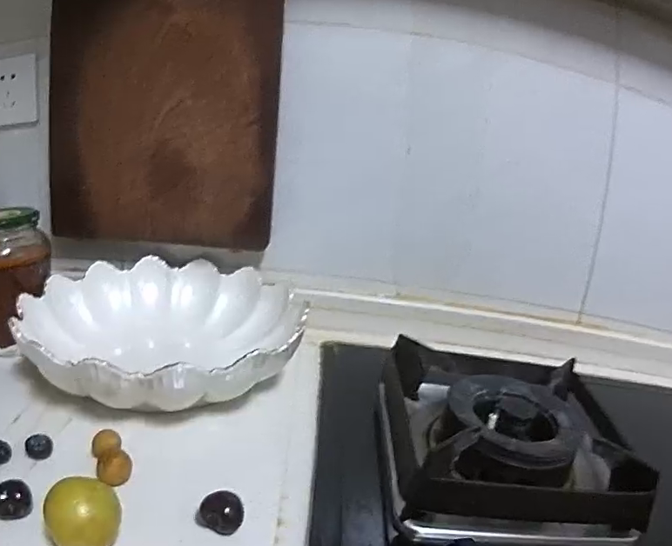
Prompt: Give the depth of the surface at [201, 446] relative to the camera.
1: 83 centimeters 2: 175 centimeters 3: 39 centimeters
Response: 3: 39 centimeters

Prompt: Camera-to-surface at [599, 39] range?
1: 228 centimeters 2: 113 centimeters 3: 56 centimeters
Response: 3: 56 centimeters

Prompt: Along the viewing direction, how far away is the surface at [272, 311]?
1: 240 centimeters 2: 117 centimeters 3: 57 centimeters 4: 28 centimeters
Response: 3: 57 centimeters

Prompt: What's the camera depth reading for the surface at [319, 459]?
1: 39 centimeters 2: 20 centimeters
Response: 1: 39 centimeters

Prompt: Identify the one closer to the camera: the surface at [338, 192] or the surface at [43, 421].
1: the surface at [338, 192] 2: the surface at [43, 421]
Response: 2: the surface at [43, 421]

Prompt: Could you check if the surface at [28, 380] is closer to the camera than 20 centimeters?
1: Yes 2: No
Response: 2: No

